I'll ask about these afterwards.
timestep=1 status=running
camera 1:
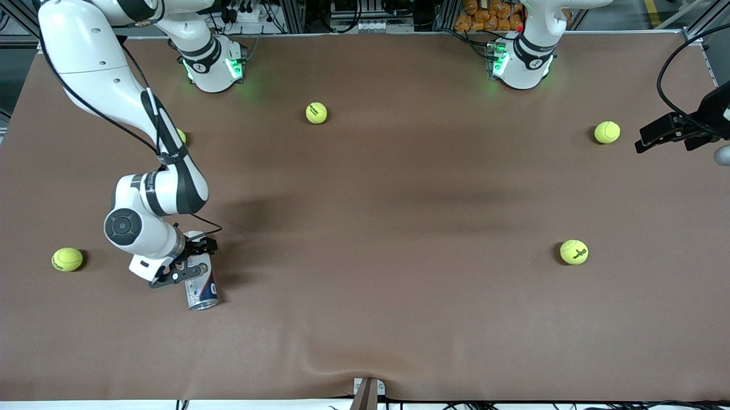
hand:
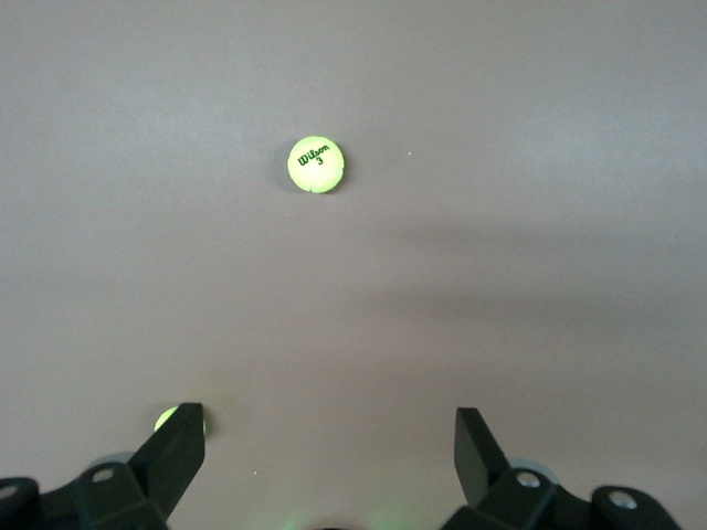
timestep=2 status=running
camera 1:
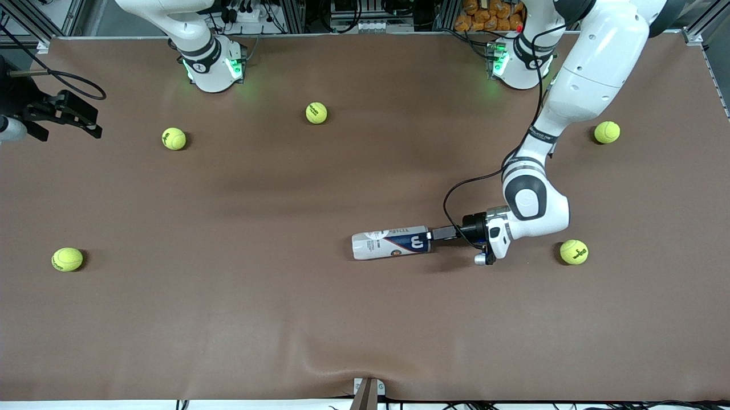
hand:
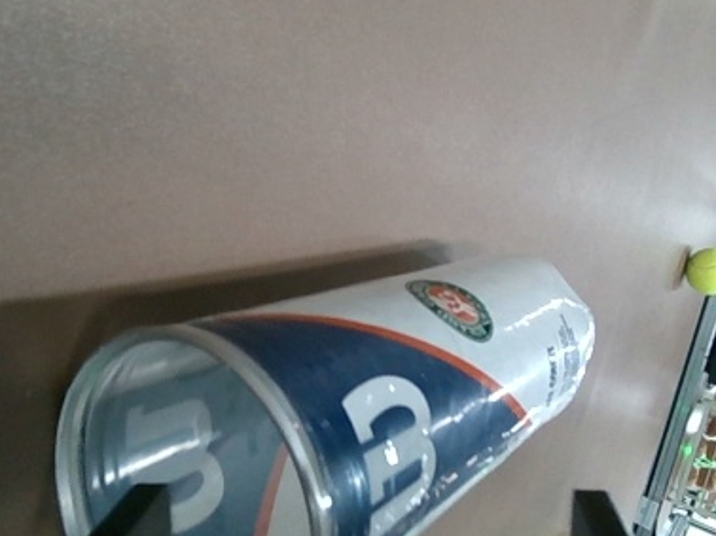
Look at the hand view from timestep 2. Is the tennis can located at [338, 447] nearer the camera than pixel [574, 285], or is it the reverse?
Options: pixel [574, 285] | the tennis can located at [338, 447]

the tennis can located at [338, 447]

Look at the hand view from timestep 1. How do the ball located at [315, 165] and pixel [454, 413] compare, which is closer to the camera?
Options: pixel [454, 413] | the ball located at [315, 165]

the ball located at [315, 165]

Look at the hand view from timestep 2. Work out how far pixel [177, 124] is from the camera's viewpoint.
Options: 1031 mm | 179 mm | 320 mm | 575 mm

179 mm

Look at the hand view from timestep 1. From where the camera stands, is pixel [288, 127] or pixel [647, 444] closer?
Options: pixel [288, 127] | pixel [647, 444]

pixel [288, 127]

